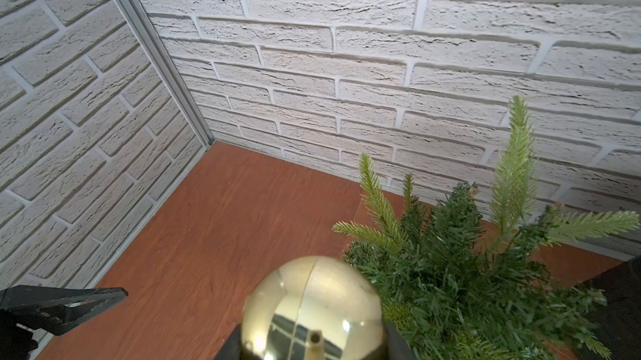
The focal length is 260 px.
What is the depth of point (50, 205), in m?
0.524
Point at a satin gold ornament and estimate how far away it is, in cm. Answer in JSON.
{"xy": [314, 340], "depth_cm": 7.0}
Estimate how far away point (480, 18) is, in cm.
33.8
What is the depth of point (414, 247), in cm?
20.4
